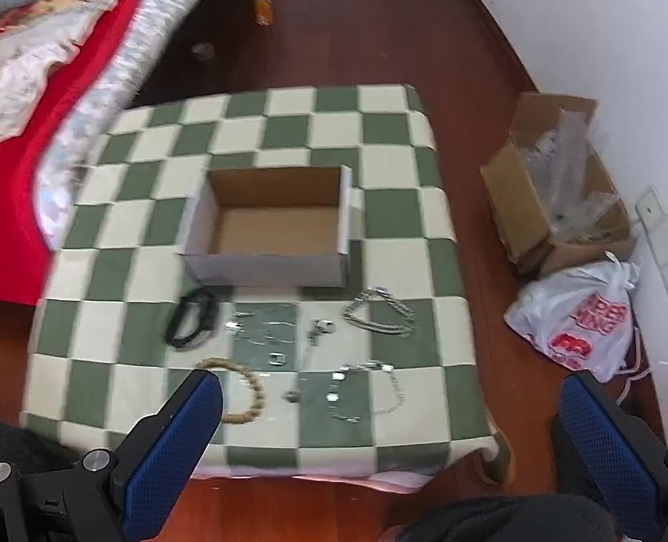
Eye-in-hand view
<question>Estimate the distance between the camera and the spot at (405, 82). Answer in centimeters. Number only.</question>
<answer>133.4</answer>
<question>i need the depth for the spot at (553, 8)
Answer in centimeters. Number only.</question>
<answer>96.2</answer>
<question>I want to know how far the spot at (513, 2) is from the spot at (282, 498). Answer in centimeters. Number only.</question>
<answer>182.3</answer>
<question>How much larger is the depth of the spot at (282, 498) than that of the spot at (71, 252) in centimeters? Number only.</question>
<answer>21.9</answer>
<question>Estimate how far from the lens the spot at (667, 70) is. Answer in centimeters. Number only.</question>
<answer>55.3</answer>
